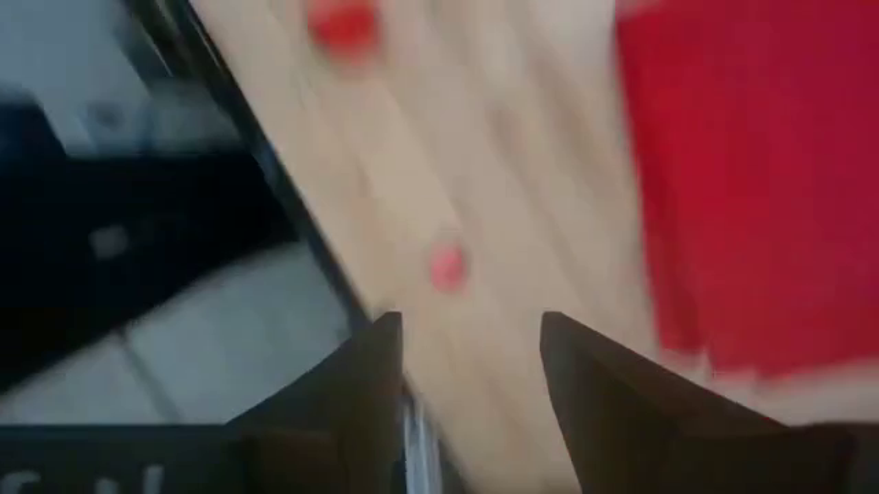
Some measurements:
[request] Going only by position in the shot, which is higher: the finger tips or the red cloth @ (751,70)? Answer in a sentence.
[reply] In the shot, the red cloth @ (751,70) appears higher than the finger tips.
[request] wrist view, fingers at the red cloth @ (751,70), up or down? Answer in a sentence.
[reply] I'd say up.
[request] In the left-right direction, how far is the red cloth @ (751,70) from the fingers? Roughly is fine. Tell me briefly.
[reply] 134 mm to the right.
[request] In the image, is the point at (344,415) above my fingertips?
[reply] No.
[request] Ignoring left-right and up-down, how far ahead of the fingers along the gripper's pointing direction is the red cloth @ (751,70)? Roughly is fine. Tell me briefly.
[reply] Looks like 123 mm.
